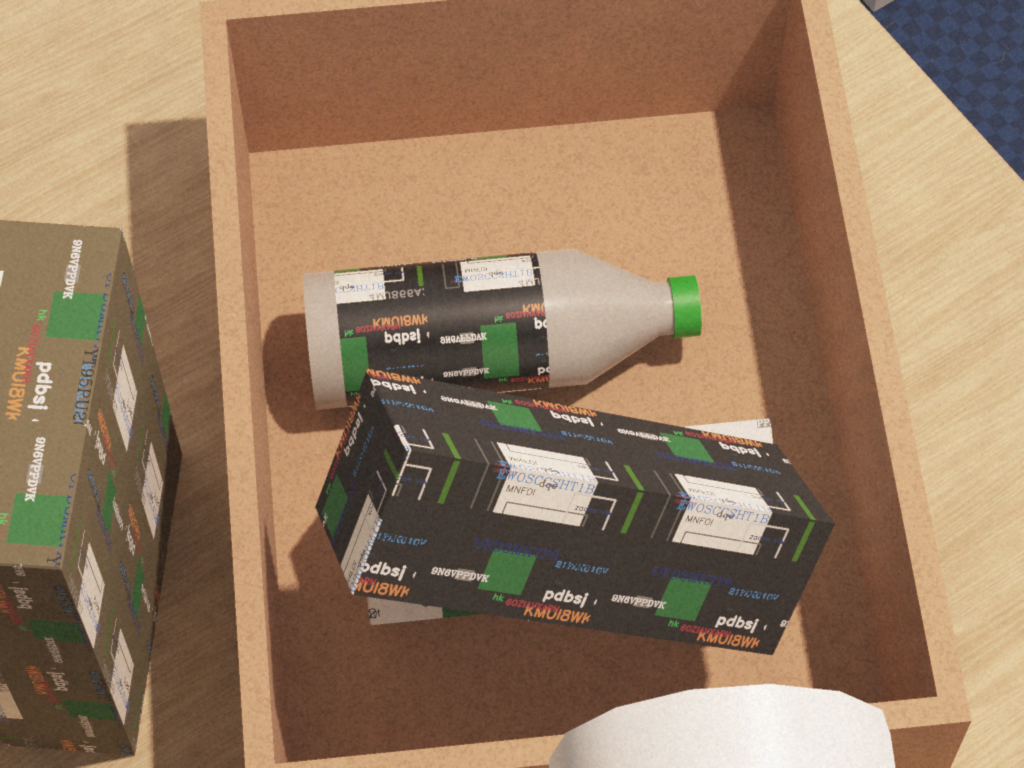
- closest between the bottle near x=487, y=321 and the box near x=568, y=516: The box.
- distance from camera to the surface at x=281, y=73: 1.26 meters.
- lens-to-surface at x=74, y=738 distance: 1.15 meters.
